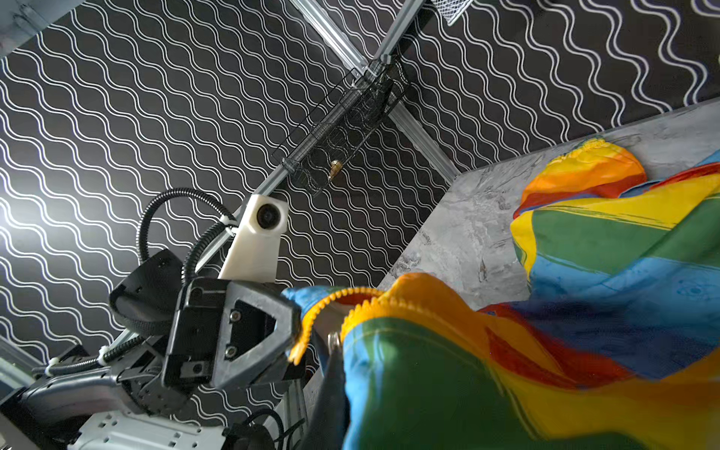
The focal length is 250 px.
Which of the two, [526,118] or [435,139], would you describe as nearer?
[526,118]

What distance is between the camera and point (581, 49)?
0.409m

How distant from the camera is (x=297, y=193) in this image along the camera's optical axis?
27.44 inches

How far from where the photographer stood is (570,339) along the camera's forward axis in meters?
0.236

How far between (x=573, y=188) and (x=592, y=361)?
28.8 cm

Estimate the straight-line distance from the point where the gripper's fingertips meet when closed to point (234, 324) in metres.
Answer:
0.114

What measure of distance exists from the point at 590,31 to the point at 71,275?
1.057m

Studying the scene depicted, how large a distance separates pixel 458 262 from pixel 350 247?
1.056 feet

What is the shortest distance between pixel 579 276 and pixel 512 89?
42.9 cm

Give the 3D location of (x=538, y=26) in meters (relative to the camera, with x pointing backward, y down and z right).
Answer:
(-0.426, -0.306, 0.325)

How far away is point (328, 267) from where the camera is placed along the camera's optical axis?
71.5cm

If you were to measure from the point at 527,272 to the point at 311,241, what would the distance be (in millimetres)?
509

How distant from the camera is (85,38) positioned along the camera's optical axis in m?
0.562

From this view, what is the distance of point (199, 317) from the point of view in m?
0.183

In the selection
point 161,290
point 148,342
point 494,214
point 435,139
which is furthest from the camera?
point 435,139

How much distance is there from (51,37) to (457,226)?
38.47 inches

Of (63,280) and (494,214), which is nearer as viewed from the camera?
(494,214)

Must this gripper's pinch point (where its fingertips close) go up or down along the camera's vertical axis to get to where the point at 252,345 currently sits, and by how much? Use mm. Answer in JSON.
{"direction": "down", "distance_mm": 34}

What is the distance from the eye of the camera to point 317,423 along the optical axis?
0.208 feet

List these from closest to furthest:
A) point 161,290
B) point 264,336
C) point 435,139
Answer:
point 264,336 → point 161,290 → point 435,139

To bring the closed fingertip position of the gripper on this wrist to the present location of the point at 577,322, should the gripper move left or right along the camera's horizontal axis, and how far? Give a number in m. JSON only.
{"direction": "right", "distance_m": 0.223}

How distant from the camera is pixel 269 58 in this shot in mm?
687

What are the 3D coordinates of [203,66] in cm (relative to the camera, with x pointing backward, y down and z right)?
(-63.5, -36.1, -36.0)

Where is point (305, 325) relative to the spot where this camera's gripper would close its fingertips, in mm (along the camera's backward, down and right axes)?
(-44, 4, -22)

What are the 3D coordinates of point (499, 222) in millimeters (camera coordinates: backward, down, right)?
(-477, 6, 290)

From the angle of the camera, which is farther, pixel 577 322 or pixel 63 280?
pixel 63 280

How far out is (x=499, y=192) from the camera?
544mm
